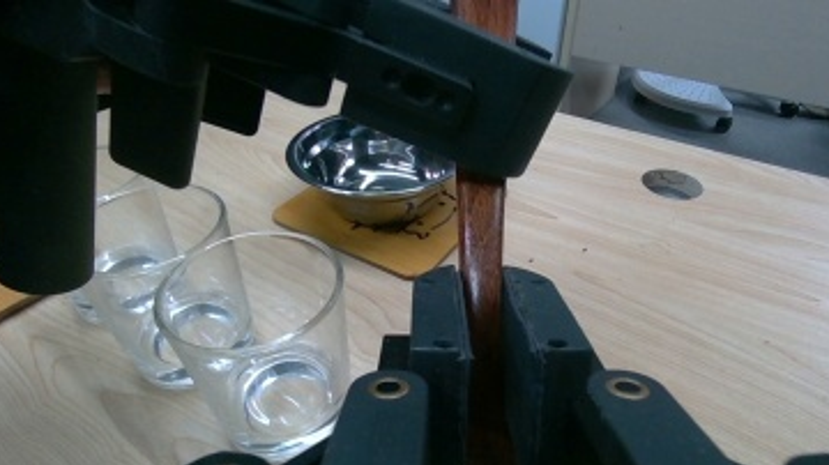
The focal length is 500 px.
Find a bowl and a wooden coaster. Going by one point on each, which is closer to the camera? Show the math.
Bowl: pixel (381, 178), depth ≈ 39.0 cm
Wooden coaster: pixel (408, 247), depth ≈ 34.9 cm
Compare the depths: 34.9 < 39.0
Answer: wooden coaster
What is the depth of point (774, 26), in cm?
118.8
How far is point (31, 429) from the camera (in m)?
0.25
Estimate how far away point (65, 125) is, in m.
0.12
